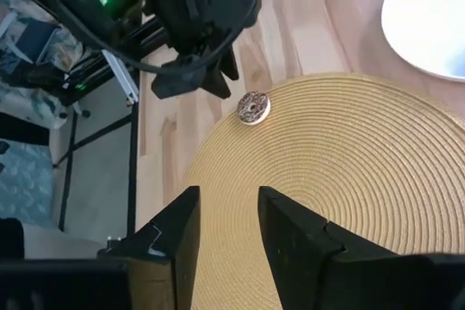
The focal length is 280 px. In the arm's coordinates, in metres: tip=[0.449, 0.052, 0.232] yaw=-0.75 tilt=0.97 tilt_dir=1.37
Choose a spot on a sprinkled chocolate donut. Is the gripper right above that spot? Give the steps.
Sprinkled chocolate donut: pixel (254, 104)
Spot straight below the gripper: (359, 248)
Offset right in the picture ≈ -0.089 m
Offset up in the picture ≈ 0.189 m
Picture right, in the arm's axes = (cos(yaw), sin(yaw)) = (cos(-0.75), sin(-0.75)) = (0.732, -0.682)
Picture up, in the arm's axes = (-sin(yaw), cos(yaw)) = (0.682, 0.732)
Move = offset right * picture right + offset up * picture up = -0.089 * (0.732, -0.682) + 0.189 * (0.682, 0.732) = (0.064, 0.199) m
Goal = tip + move = (0.449, 0.052) + (0.064, 0.199) = (0.513, 0.251) m
Distance to move = sqrt(0.064^2 + 0.199^2) = 0.209 m
Lined up (within 0.02 m)? 0.209 >= 0.02, so no
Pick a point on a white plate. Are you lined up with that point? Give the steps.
White plate: pixel (434, 28)
Spot straight below the gripper: (359, 248)
Offset right in the picture ≈ 0.117 m
Offset up in the picture ≈ 0.219 m
Picture right, in the arm's axes = (cos(yaw), sin(yaw)) = (cos(-0.75), sin(-0.75)) = (0.732, -0.682)
Picture up, in the arm's axes = (-sin(yaw), cos(yaw)) = (0.682, 0.732)
Move = offset right * picture right + offset up * picture up = 0.117 * (0.732, -0.682) + 0.219 * (0.682, 0.732) = (0.235, 0.081) m
Goal = tip + move = (0.449, 0.052) + (0.235, 0.081) = (0.684, 0.133) m
Distance to move = sqrt(0.235^2 + 0.081^2) = 0.249 m
Lined up (within 0.02 m)? 0.249 >= 0.02, so no
